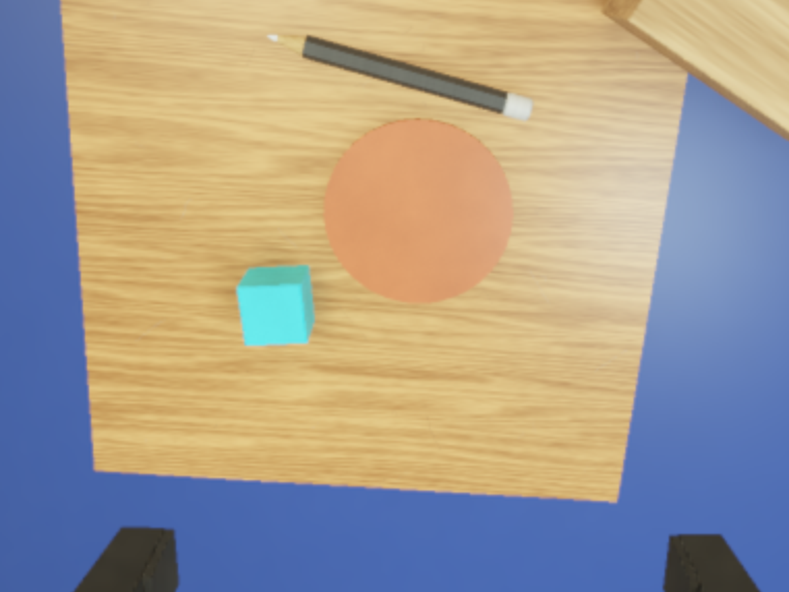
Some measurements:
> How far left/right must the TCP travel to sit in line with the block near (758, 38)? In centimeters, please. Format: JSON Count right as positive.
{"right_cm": 13.1}
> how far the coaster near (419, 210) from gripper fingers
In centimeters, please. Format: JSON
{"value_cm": 26.6}
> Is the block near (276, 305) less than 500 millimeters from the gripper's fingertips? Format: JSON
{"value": true}
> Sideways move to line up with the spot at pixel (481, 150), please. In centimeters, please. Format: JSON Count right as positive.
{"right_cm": 2.6}
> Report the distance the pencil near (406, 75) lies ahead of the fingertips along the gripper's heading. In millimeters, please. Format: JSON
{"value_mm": 258}
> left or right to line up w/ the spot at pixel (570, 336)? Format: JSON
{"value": "right"}
